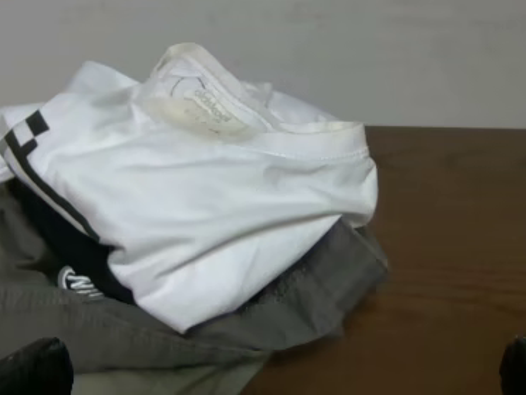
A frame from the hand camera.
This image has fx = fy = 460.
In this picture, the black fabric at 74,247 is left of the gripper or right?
left

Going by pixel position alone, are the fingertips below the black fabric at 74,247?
yes

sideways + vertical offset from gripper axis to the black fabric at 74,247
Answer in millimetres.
119 to the left / 64 down

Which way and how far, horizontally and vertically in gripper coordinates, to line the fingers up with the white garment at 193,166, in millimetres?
55 to the left / 28 down

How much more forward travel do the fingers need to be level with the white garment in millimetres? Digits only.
174

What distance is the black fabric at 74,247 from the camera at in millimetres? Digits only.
253

